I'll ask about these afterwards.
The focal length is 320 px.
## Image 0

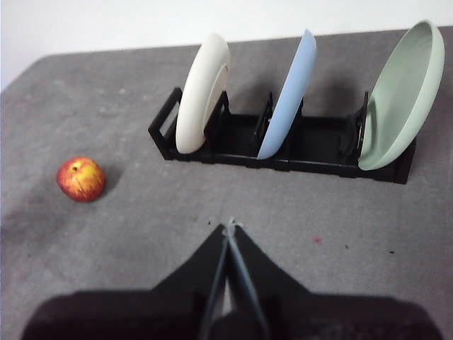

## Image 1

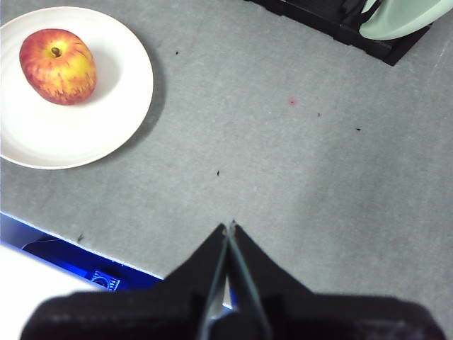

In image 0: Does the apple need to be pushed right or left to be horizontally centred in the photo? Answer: Right.
